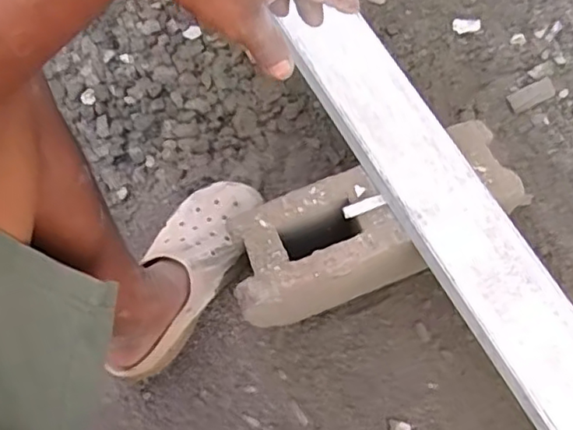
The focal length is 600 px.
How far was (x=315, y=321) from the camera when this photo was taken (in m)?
0.758

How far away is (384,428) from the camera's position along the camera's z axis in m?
0.703

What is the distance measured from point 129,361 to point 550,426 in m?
0.456

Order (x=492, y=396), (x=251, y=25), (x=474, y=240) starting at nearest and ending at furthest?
(x=251, y=25) → (x=474, y=240) → (x=492, y=396)

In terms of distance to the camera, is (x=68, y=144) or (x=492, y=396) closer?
(x=68, y=144)

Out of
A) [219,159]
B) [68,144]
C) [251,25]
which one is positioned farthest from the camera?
[219,159]

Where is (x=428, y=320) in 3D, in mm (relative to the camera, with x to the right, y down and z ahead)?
(175, 130, 742)

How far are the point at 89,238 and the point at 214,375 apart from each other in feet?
0.958

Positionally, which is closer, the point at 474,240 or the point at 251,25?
the point at 251,25

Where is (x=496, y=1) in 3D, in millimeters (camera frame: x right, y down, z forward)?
(300, -305, 862)

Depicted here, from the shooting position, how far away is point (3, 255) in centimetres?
40.4

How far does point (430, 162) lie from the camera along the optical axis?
1.856 feet

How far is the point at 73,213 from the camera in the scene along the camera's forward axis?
50.8 cm

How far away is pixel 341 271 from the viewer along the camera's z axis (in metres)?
0.597

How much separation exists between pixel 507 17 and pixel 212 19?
2.070 feet

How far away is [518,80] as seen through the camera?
2.704 ft

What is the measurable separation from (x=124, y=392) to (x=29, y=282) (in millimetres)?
373

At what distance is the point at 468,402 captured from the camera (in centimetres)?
69.8

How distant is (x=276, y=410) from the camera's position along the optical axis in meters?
0.735

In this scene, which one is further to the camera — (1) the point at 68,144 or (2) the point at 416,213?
(2) the point at 416,213

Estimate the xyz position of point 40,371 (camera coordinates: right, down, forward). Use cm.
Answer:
(-18.3, 11.7, 45.0)

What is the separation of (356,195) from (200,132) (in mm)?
345

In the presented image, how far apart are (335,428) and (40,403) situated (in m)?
0.376
